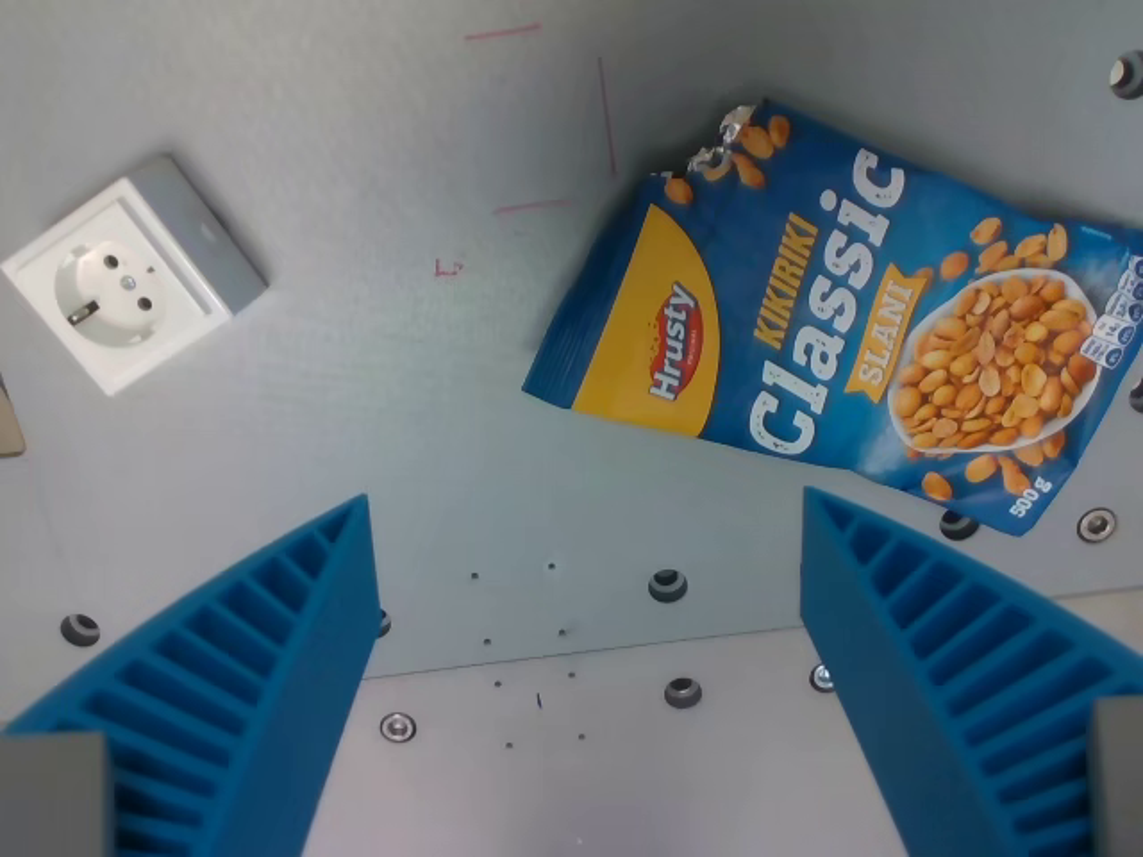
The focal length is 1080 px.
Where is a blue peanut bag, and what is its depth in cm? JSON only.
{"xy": [840, 313], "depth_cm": 43.3}
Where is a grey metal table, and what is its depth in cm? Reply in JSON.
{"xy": [358, 411], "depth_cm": 47.7}
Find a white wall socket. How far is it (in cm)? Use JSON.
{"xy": [129, 272], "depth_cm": 42.2}
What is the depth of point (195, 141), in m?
0.427
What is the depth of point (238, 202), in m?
0.437
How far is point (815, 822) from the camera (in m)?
0.579
